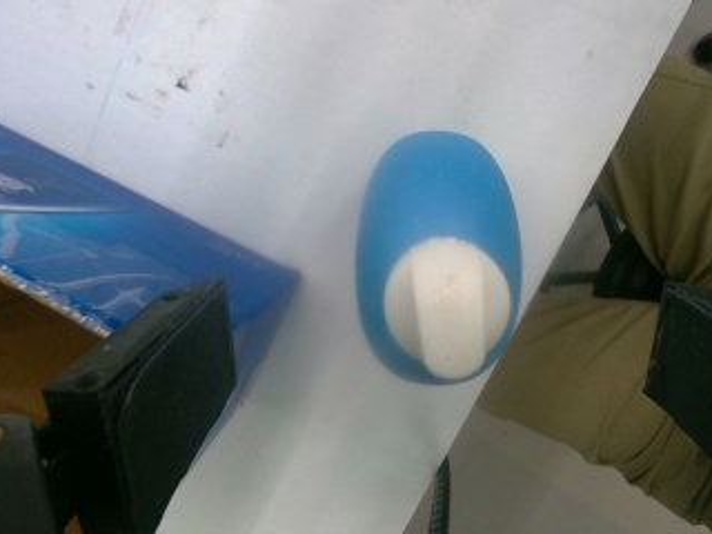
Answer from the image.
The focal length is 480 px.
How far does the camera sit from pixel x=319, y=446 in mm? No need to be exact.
338 mm
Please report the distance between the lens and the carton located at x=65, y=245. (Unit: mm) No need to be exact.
193 mm
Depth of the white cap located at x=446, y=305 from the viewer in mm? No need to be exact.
115 mm
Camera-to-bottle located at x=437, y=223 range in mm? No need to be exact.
130 mm
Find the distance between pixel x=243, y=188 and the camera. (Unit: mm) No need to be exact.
313 mm
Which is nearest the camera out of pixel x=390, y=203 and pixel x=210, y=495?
pixel x=390, y=203
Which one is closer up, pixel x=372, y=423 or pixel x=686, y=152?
pixel x=372, y=423
